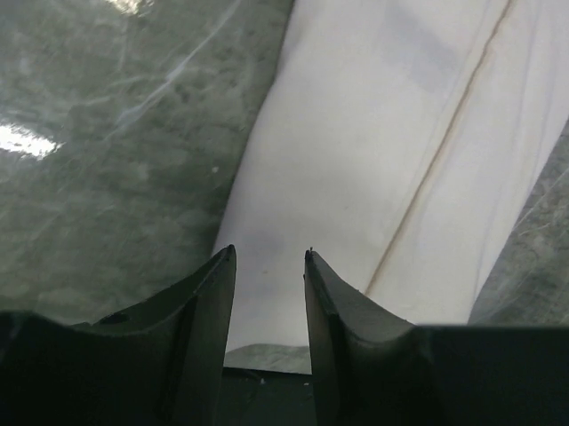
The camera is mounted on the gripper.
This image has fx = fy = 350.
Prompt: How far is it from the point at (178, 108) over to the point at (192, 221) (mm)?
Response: It comes to 57 mm.

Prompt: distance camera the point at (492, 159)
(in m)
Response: Estimated at 0.267 m.

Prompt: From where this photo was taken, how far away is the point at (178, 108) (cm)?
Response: Around 16.0 cm.

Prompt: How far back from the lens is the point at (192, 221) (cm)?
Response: The point at (192, 221) sits about 18.2 cm away.

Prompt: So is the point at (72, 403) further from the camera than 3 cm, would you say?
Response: Yes

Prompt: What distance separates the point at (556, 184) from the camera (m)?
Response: 0.317 m or so.

